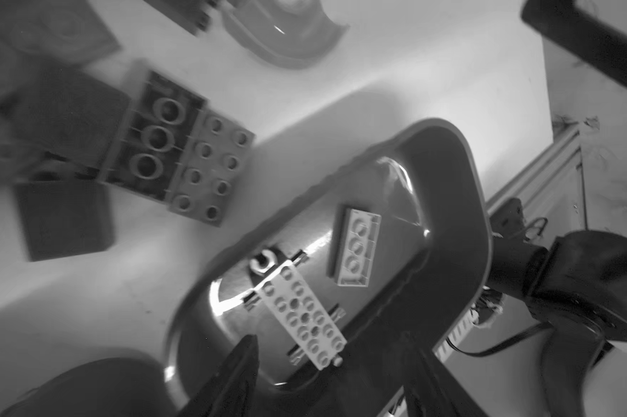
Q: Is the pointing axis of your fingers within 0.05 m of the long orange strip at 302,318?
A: Nope
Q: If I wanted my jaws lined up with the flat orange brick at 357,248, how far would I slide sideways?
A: Right: 0.025 m
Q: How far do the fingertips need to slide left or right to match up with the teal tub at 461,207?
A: Right: 0.123 m
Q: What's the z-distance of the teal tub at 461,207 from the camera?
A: 0.225 m
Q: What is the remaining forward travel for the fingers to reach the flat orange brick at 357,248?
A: 0.121 m
